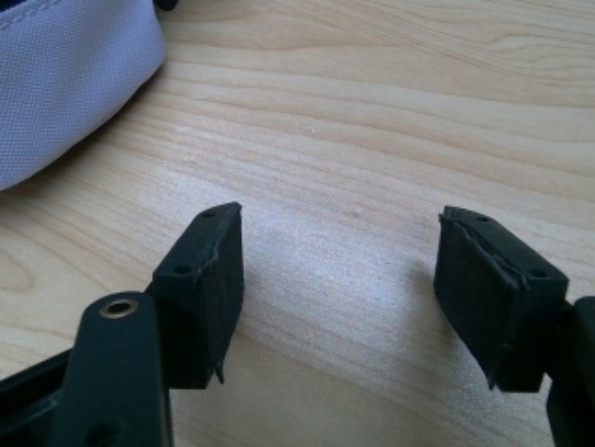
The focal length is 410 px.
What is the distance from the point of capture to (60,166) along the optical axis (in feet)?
0.418

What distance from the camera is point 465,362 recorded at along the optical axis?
0.097m

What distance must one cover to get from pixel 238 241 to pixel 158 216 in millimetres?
39

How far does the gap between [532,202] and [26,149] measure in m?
0.141

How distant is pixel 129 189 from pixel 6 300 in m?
0.043

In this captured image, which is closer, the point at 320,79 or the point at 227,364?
the point at 227,364

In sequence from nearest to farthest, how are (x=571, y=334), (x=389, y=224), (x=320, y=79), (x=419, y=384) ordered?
1. (x=571, y=334)
2. (x=419, y=384)
3. (x=389, y=224)
4. (x=320, y=79)

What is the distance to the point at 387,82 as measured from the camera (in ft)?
0.472

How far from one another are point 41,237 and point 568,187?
15.6cm

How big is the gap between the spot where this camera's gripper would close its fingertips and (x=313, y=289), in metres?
0.014

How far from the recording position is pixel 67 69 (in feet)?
0.360

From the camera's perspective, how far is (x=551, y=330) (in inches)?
2.57

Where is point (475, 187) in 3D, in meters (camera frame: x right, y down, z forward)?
(0.054, -0.011, 0.121)

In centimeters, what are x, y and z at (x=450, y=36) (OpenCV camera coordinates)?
(6.0, -7.3, 15.6)

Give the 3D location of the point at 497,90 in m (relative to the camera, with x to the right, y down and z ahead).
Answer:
(0.071, -0.047, 0.142)

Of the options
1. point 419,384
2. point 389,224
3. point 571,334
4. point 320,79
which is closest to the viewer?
point 571,334

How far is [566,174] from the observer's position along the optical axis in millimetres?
123

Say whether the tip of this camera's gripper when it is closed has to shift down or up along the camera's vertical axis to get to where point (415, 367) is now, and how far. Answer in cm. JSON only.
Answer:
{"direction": "down", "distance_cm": 2.8}

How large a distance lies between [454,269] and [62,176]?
0.379 feet

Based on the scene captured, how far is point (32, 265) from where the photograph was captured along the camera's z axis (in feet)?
0.363

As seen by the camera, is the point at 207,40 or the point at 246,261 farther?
the point at 207,40

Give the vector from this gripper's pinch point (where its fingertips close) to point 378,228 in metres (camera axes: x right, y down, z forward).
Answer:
(0.011, -0.005, 0.003)

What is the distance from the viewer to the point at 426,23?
0.160m

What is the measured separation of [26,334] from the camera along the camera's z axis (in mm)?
102

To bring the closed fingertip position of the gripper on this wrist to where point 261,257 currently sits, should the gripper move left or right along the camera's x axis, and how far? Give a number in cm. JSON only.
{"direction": "left", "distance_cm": 2.2}

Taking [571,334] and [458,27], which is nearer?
[571,334]

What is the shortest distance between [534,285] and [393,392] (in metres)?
0.045
